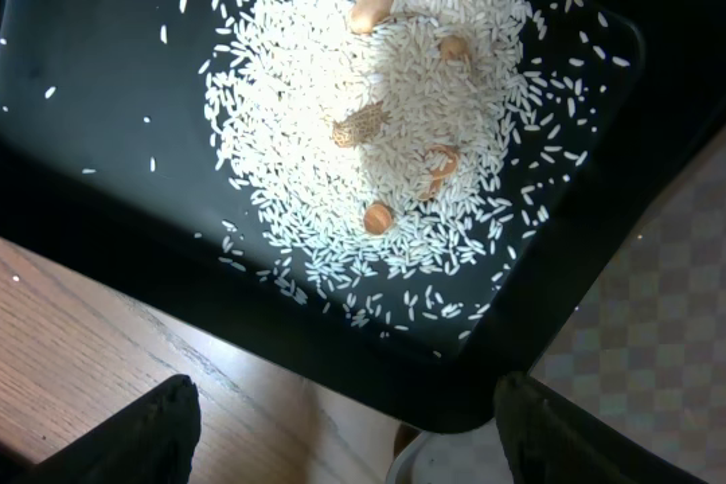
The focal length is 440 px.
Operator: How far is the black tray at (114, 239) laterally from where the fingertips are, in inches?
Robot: 4.0 left
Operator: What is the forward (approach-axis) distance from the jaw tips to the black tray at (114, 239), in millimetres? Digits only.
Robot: 106
